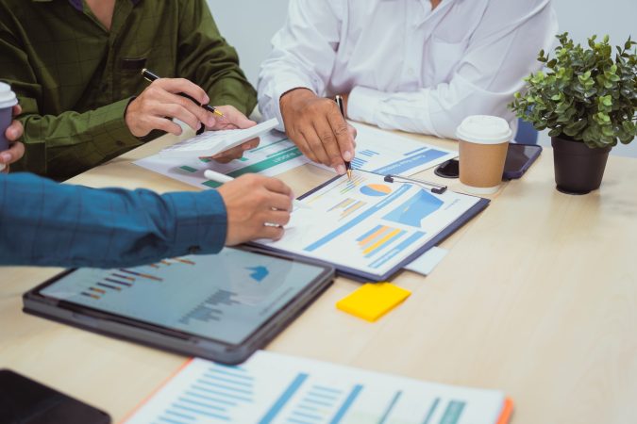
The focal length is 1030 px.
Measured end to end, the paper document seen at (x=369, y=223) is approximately 0.28 m.
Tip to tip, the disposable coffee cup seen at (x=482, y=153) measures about 0.11 m.
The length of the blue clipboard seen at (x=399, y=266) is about 0.29 m.
